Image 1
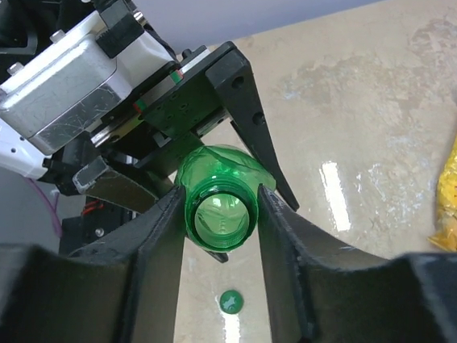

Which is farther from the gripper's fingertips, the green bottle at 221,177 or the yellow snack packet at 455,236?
the yellow snack packet
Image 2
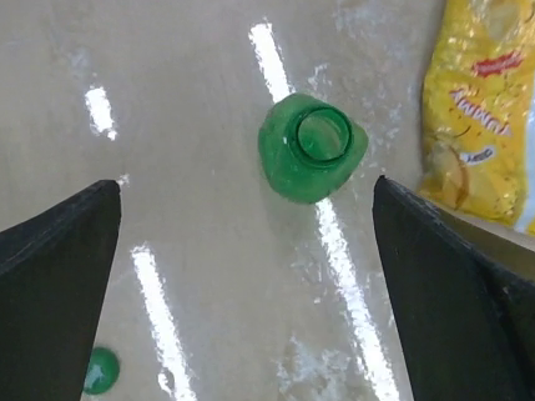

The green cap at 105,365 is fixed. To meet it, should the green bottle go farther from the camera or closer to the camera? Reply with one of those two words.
farther
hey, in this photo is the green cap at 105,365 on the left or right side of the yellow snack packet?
left
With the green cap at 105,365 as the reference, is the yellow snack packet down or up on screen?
up
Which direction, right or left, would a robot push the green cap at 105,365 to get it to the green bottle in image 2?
right
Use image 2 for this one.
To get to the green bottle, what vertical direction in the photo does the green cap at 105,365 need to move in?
up
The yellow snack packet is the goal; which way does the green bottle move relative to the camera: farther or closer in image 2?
farther
